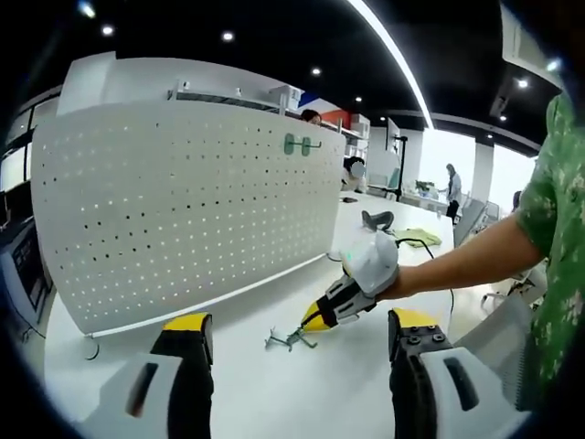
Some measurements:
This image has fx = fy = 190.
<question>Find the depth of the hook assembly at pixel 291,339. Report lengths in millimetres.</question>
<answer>288 mm</answer>
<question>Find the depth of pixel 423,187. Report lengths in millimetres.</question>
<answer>3226 mm</answer>
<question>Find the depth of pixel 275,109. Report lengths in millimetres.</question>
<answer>2427 mm</answer>
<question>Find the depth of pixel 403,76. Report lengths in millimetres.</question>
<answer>2354 mm</answer>
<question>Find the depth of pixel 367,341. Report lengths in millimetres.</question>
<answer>284 mm</answer>
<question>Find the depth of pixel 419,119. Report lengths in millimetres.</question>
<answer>4084 mm</answer>
